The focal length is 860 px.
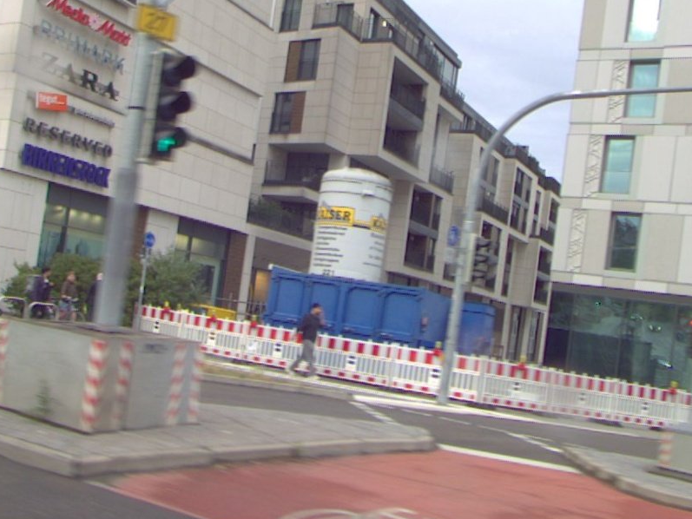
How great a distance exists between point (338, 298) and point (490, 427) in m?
8.22

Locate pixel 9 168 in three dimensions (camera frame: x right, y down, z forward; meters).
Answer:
(-11.40, -2.95, 28.26)

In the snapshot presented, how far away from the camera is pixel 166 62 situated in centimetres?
747

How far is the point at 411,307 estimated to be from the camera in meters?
21.4

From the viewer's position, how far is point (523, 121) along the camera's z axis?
17019 mm

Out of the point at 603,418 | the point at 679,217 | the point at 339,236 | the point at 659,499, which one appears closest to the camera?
the point at 659,499

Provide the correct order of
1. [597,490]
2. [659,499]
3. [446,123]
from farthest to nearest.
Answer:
[446,123] > [597,490] > [659,499]

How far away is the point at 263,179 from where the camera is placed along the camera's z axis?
50664 millimetres

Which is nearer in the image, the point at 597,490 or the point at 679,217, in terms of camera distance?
the point at 597,490

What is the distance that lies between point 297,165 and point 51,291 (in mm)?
32496

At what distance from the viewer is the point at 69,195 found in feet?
103

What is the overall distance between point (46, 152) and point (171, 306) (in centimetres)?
877

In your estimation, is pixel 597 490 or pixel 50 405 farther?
pixel 597 490

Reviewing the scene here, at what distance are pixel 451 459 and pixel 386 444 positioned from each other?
92 centimetres

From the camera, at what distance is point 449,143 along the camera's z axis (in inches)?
2826

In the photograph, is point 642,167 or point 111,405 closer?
point 111,405

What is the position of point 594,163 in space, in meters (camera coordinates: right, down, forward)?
(9.66, -3.62, 34.52)

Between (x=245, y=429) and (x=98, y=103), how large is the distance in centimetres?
2626

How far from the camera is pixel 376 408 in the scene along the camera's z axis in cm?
1485

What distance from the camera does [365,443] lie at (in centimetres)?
859

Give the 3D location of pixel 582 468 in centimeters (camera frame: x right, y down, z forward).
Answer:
(271, 233, 1009)

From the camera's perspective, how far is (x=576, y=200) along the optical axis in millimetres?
34668

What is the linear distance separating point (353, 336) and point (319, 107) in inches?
1134
